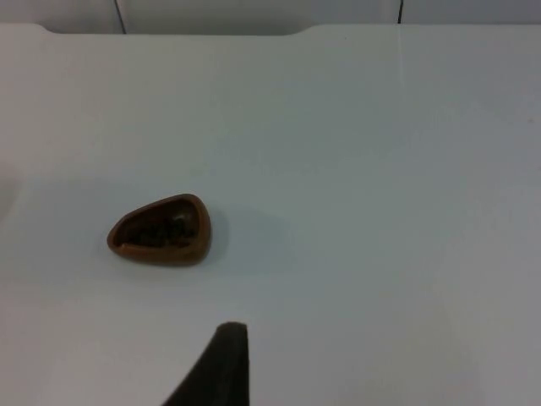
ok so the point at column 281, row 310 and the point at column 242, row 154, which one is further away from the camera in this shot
The point at column 242, row 154 is deeper.

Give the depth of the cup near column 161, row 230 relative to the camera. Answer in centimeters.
Depth: 49.4 centimeters.

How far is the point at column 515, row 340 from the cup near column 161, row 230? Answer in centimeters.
Somewhere around 32.0 centimeters.

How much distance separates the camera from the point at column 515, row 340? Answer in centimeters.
Maybe 40.9 centimeters.

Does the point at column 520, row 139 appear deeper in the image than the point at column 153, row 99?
no

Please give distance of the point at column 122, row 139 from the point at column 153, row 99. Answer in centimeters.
Around 7.8 centimeters.

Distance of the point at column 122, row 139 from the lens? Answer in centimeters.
59.2 centimeters or so.

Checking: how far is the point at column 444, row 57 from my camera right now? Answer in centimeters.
Somewhere near 65.9 centimeters.

